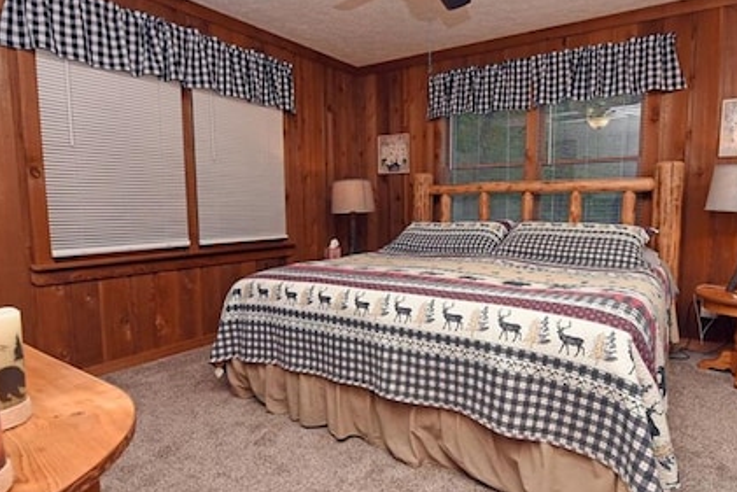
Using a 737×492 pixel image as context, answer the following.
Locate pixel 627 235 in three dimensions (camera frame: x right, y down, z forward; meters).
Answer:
(1.57, -0.06, 2.71)

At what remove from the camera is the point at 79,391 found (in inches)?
33.7

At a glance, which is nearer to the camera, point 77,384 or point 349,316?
point 77,384

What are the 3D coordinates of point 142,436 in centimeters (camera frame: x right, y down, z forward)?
(-101, 87, 222)

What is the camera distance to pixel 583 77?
3.41 m

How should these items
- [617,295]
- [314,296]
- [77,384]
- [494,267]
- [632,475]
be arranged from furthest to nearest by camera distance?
1. [494,267]
2. [314,296]
3. [617,295]
4. [632,475]
5. [77,384]

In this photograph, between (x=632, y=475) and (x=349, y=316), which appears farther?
(x=349, y=316)

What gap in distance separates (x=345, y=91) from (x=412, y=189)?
1.17m

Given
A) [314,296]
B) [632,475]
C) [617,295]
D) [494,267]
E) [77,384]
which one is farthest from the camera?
[494,267]

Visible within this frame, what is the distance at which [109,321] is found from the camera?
3097 mm

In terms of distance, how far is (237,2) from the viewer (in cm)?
335

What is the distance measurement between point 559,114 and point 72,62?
3.25 m

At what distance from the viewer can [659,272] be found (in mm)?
2539

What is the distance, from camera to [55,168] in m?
2.81

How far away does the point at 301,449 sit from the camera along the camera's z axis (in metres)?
2.08

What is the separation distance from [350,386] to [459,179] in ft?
8.38

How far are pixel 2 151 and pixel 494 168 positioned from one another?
3270 mm

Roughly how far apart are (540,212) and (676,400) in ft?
5.70

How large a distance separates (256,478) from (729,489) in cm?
177

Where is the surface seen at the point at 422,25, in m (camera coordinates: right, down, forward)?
(0.43, -1.68, 3.62)

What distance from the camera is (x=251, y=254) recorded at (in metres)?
3.91

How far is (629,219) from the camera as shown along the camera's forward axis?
10.3 ft

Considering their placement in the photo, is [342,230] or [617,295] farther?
[342,230]
